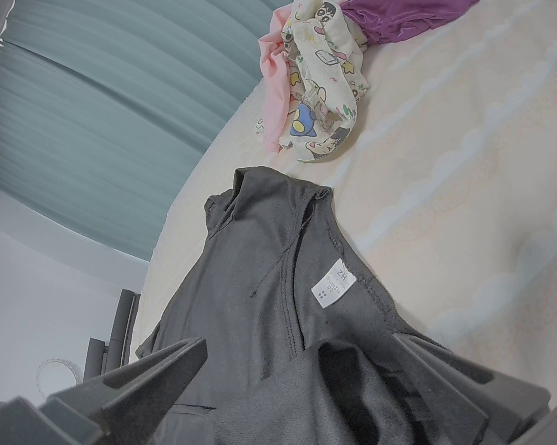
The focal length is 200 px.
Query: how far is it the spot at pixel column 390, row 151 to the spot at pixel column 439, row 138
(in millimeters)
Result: approximately 40 millimeters
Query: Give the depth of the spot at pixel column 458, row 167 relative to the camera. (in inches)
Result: approximately 3.8 inches
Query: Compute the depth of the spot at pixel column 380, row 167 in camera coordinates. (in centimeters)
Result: approximately 14.7 centimeters
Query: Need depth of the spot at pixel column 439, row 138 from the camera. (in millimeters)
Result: approximately 114 millimeters
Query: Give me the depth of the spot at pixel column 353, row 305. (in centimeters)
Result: approximately 11.7 centimeters
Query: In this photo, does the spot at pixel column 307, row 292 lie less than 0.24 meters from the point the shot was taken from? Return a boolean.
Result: true
